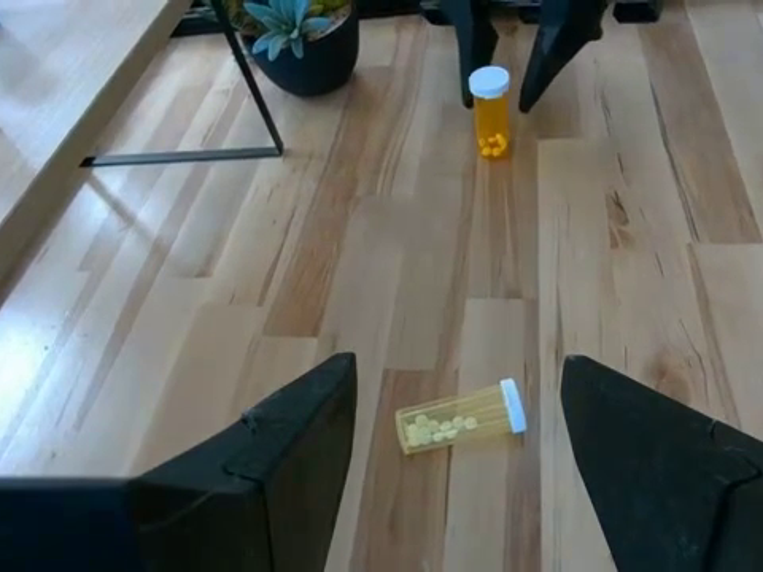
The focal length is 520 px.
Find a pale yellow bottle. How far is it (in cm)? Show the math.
Position in the image: (461, 417)
Endpoints: (455, 396), (464, 442)
Size in pixels = √((464 - 455)² + (442 - 396)²) = 47 px
True size ≈ 2.5 cm
Depth = focal length × true size / size in pixels = 520 × 2.5 / 47 = 27.7 cm
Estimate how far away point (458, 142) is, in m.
0.407
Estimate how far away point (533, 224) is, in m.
0.346
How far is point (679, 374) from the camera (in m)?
0.272
